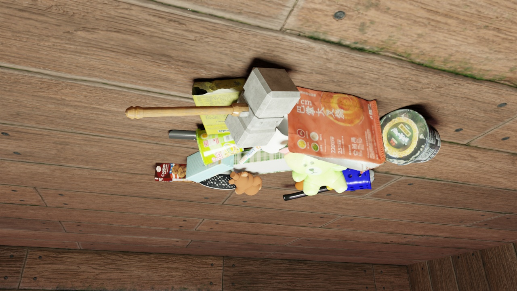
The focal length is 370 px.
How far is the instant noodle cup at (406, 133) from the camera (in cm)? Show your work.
Opposite edges: (382, 136), (440, 136)
Real span ≈ 14.4 cm
Apparent span = 440 − 382 = 58 px
Distance = focal length × real span / apparent span = 370 × 14.4 / 58 = 91.9 cm
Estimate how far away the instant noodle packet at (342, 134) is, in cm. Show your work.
Opposite edges: (288, 129), (381, 130)
Real span ≈ 20.5 cm
Apparent span = √((381 − 288)² + (130 − 129)²) = 93 px
Distance = focal length × real span / apparent span = 370 × 20.5 / 93 = 81.6 cm
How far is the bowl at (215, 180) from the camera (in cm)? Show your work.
Opposite edges: (199, 183), (229, 175)
Real span ≈ 10.0 cm
Apparent span = √((229 − 199)² + (183 − 175)²) = 31 px
Distance = focal length × real span / apparent span = 370 × 10.0 / 31 = 119.4 cm
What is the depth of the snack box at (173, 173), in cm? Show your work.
Opposite edges: (155, 180), (192, 181)
Real span ≈ 12.2 cm
Apparent span = √((192 − 155)² + (181 − 180)²) = 37 px
Distance = focal length × real span / apparent span = 370 × 12.2 / 37 = 122.0 cm
